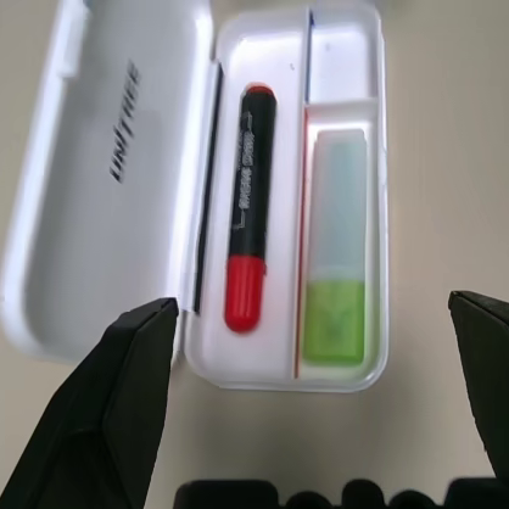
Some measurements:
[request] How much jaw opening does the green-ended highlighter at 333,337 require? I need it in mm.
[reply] 25 millimetres
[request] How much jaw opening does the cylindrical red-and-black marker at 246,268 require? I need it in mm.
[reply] 16 millimetres
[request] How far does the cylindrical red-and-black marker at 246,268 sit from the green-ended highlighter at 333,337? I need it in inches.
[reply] 1.9 inches
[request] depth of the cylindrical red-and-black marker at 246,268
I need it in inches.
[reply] 8.5 inches
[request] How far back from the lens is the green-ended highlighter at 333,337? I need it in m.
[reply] 0.208 metres
